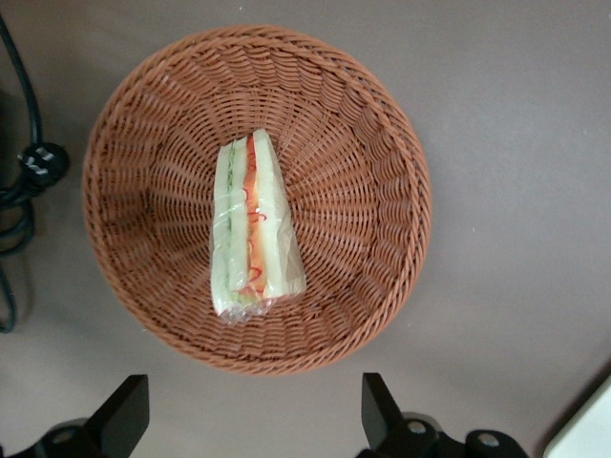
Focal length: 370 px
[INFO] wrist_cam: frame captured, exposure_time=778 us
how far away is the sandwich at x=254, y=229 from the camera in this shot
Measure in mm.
Its depth is about 266 mm.
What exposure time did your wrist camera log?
778 us
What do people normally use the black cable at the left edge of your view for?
A cable like that normally carries electrical power or signals to a device.
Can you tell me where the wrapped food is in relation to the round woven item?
The wrapped sandwich is lying inside the round wicker basket.
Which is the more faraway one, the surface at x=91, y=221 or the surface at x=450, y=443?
The surface at x=91, y=221.
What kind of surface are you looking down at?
A plain, smooth grey surface
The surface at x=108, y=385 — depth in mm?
The depth is 425 mm.
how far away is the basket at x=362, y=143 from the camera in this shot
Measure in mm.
The depth is 328 mm.
